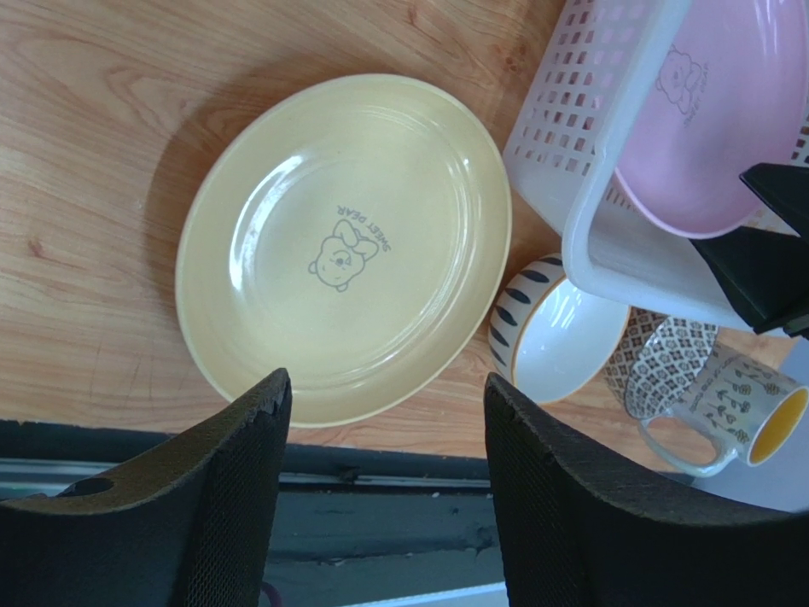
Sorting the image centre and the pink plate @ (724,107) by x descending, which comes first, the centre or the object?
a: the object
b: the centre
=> a
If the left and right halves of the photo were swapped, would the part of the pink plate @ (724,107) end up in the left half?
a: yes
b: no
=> a
